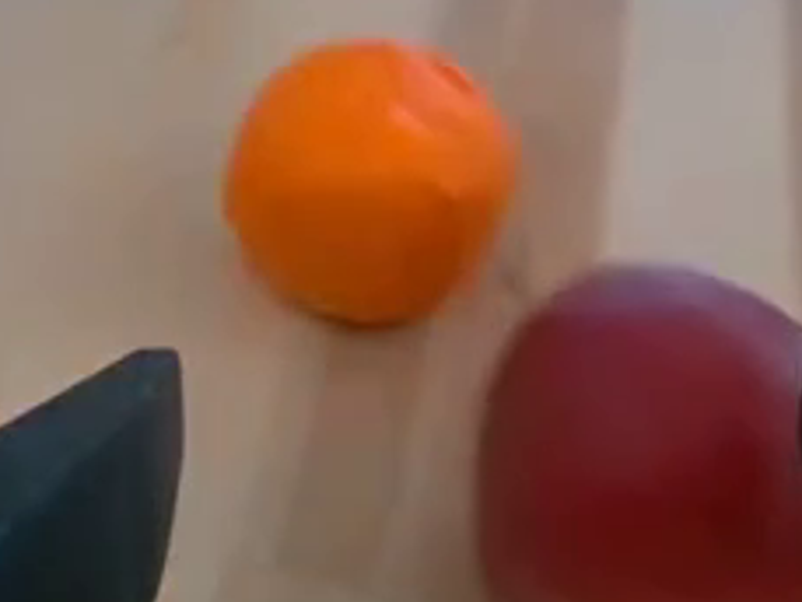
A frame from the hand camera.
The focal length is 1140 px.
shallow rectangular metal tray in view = no
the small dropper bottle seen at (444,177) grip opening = no small dropper bottle in view
